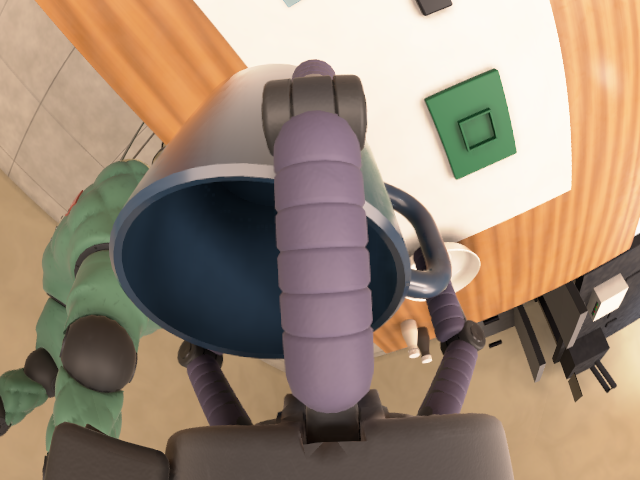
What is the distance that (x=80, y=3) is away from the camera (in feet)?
0.950

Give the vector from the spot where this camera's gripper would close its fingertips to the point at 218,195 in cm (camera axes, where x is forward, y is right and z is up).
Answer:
(2.7, -5.5, 1.2)

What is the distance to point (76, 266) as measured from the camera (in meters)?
0.433

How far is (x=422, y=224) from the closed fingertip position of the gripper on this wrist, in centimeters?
4.7

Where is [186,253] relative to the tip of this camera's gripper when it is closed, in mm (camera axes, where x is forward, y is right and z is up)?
(-9, -58, -17)

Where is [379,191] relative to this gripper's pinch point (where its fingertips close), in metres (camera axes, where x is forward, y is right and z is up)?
(-0.055, 0.014, 0.001)

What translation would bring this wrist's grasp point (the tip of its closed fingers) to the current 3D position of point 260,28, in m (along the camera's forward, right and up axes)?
(0.238, -0.086, 0.290)

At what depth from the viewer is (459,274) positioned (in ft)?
2.466

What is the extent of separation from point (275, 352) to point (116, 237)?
76 millimetres

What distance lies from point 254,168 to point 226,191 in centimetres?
11.7

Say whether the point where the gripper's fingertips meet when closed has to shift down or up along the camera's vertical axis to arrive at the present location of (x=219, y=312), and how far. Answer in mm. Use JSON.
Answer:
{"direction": "down", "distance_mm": 42}

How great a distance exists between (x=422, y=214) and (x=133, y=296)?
0.126 metres

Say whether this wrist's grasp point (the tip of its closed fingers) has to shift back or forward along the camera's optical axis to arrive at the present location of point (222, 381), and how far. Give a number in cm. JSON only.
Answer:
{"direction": "back", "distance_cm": 2.9}

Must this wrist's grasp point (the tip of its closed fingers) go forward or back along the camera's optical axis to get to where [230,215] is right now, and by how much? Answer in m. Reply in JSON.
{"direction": "forward", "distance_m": 0.028}

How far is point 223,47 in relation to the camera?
390 millimetres

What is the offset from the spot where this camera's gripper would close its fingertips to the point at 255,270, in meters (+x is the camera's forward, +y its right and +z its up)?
(0.013, -0.032, -0.026)

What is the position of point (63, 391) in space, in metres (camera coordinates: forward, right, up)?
(0.265, -0.321, -0.189)

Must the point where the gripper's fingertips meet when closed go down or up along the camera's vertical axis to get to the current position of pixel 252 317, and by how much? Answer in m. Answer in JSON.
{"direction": "down", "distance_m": 0.045}

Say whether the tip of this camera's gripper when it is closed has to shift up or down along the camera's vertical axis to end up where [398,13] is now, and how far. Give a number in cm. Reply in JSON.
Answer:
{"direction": "up", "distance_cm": 31.2}

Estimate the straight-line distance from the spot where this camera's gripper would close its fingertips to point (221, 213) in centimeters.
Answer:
5.7
